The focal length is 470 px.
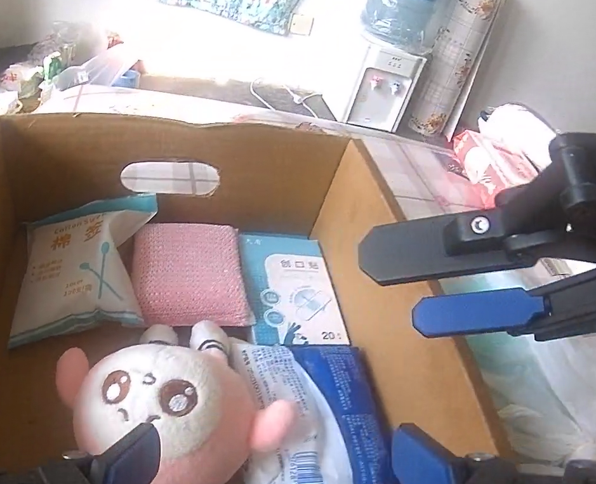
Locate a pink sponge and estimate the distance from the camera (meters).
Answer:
(190, 274), 0.333 meters

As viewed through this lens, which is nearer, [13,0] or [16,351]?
[16,351]

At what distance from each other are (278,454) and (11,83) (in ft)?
5.45

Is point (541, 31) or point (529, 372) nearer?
point (529, 372)

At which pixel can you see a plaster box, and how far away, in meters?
[294, 287], 0.364 meters

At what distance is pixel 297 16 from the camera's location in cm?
177.8

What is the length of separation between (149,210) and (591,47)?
2.46 metres

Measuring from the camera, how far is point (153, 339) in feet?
0.96

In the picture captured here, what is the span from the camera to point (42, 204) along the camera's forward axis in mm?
354

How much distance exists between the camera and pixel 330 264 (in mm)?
391

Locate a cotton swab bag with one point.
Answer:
[79,274]

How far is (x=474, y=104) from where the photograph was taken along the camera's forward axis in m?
2.08

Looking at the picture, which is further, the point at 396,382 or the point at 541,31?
the point at 541,31

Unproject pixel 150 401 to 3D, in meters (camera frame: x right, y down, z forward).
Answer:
(-0.070, 0.074, 0.208)

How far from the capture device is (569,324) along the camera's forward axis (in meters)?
0.17

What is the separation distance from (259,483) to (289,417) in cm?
4.1

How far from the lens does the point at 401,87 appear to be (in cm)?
180.0

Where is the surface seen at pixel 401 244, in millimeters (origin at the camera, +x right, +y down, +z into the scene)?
(30, 0, 135)

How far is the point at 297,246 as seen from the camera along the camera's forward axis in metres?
0.40

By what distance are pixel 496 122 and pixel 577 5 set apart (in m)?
1.71
